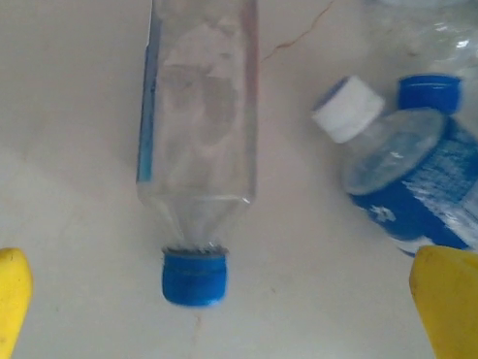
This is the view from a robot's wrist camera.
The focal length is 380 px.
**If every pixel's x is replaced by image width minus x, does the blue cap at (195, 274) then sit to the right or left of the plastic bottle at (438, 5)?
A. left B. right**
B

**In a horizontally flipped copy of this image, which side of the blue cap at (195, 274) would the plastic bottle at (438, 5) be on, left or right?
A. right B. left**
B

